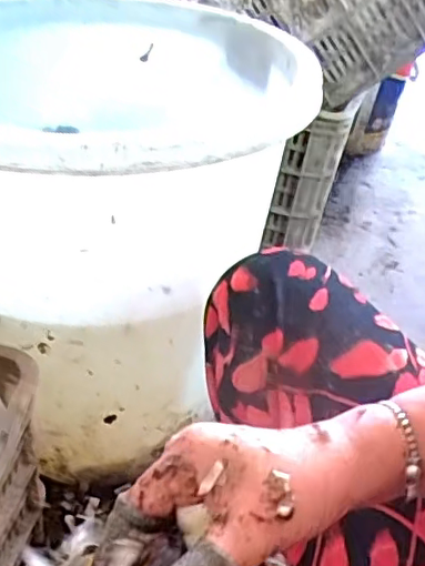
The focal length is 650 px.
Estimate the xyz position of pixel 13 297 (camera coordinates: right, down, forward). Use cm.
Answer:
(-19.0, 1.4, 60.7)

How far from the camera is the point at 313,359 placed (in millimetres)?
427

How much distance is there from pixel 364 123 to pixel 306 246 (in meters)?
0.587

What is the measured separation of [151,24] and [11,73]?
199 millimetres

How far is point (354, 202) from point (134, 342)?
3.526ft

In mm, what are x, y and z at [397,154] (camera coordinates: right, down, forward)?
(518, -357, 1891)

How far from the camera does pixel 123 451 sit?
77.1 centimetres

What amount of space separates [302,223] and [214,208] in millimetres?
714

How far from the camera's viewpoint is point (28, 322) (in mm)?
617

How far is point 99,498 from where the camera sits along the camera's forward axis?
30.98 inches

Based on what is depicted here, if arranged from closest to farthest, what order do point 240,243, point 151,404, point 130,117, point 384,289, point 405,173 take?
point 240,243 < point 151,404 < point 130,117 < point 384,289 < point 405,173

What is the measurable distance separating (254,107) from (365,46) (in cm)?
45.7

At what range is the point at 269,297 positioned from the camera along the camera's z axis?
1.542 ft

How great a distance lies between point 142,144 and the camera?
48.8 centimetres

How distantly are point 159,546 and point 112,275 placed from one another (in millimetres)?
337

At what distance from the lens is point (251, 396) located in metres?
0.454

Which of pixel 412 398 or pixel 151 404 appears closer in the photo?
pixel 412 398

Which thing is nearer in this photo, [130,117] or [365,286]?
[130,117]

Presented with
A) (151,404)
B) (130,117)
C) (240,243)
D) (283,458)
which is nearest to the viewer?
(283,458)

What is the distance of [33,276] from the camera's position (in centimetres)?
58.8

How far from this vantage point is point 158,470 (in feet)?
0.979

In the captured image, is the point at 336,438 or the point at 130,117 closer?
the point at 336,438

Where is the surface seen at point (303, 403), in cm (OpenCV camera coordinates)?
(5.9, 7.8, 41.9)
